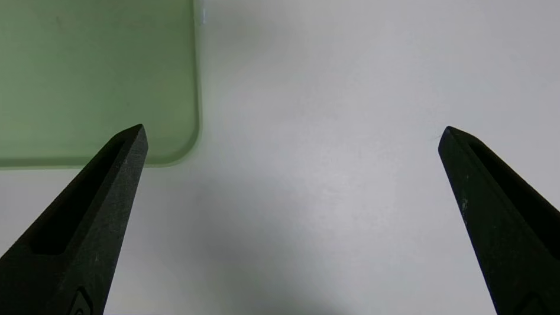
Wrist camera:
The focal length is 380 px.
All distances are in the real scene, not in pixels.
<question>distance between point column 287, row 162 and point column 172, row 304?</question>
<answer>16.7 cm.</answer>
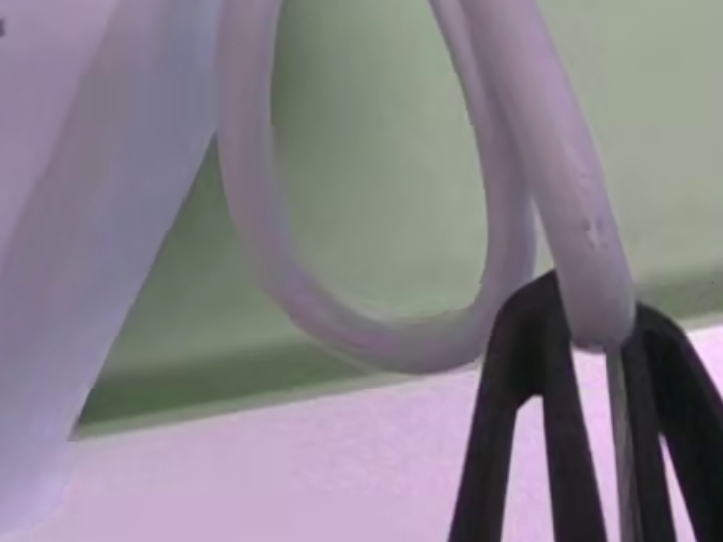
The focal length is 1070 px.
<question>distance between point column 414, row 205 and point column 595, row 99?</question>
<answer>3.9 cm.</answer>
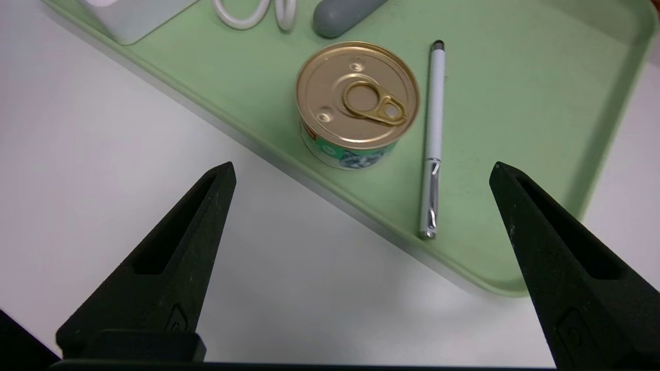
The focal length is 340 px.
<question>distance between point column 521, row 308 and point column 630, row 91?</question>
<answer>17.2 cm.</answer>
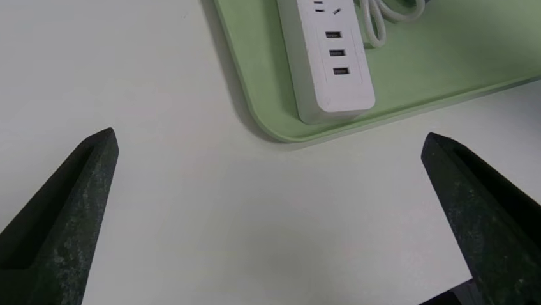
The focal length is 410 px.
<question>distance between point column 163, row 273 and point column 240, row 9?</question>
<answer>19.9 cm.</answer>
